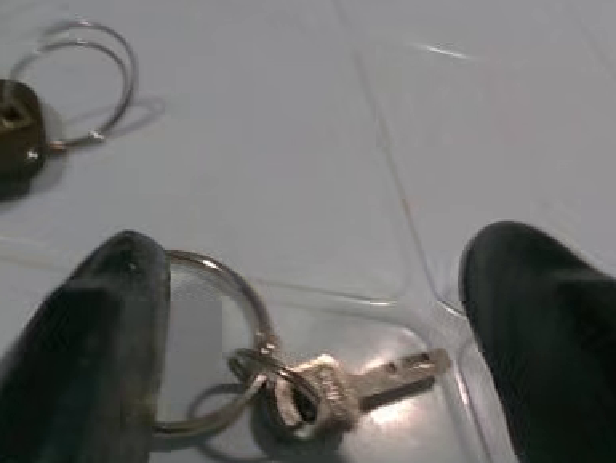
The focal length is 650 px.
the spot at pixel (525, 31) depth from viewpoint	258 millimeters.
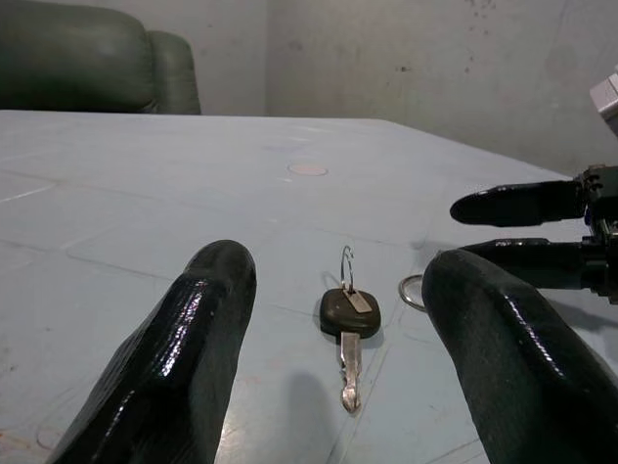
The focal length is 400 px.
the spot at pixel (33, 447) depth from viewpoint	144 millimeters.
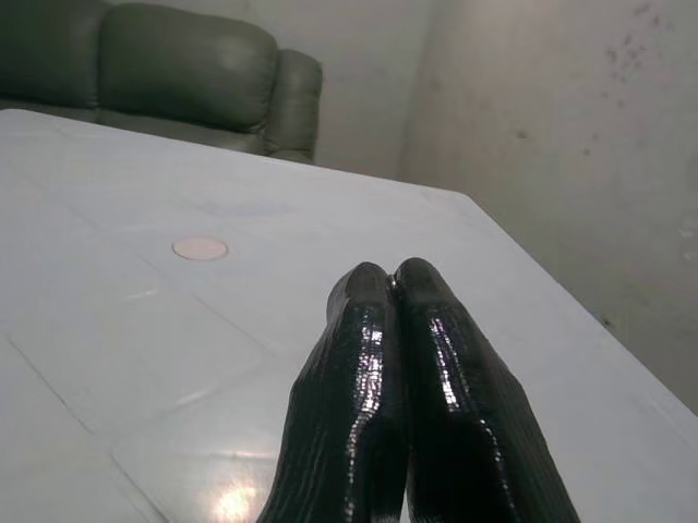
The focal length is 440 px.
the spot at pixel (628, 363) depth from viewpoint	375 millimeters.
